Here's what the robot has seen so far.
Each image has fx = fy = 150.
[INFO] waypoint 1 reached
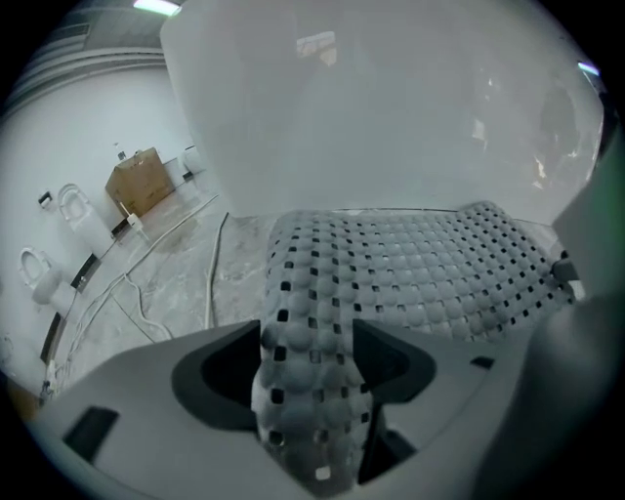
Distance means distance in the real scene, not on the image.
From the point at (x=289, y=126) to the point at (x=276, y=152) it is 56 millimeters.
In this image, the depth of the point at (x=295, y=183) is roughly 291 millimeters.
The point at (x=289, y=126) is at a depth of 211 millimeters.
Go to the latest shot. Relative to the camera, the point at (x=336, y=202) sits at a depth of 306 millimeters.
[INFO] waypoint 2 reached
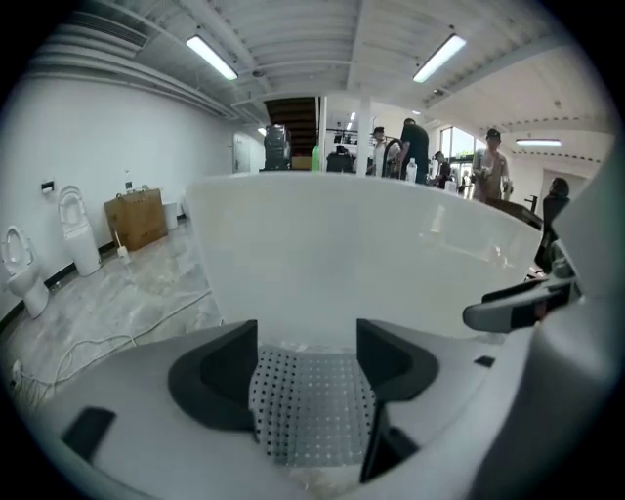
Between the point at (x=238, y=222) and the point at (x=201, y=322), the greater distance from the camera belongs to the point at (x=201, y=322).
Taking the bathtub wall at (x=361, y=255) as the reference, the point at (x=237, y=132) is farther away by 3261 millimeters.
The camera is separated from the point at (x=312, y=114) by 2921 millimeters.
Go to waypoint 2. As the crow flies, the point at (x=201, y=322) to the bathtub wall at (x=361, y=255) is 721 millimeters.
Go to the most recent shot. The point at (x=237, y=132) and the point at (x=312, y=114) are 2466 millimeters apart.
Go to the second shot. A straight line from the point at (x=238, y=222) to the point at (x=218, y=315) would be 511 millimeters long.
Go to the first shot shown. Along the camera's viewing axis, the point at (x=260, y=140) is 233 millimeters out.
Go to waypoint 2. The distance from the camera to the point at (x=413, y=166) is 770 millimeters.
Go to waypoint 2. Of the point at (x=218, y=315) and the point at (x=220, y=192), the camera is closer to the point at (x=220, y=192).
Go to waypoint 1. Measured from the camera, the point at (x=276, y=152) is 249 millimeters away.
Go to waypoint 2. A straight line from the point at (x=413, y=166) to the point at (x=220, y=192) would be 1082 millimeters long.
